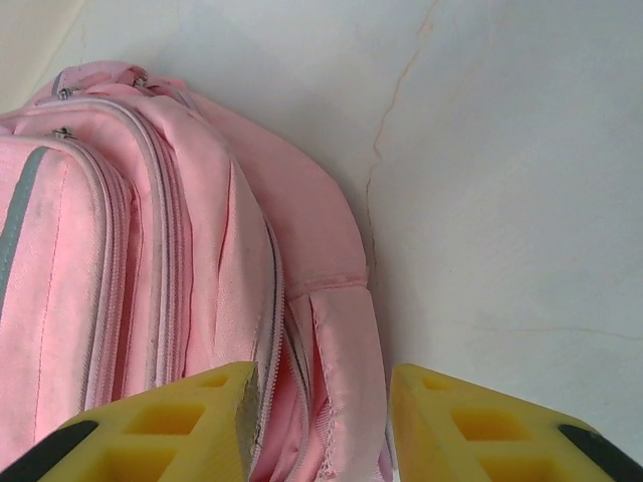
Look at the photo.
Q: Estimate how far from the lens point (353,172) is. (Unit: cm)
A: Looks like 25 cm.
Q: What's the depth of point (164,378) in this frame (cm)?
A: About 17 cm from the camera.
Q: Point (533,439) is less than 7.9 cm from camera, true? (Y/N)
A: Y
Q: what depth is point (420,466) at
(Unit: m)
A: Approximately 0.07 m.
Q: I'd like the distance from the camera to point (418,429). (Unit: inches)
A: Approximately 3 in.
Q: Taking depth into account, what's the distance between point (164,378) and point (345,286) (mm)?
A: roughly 91 mm
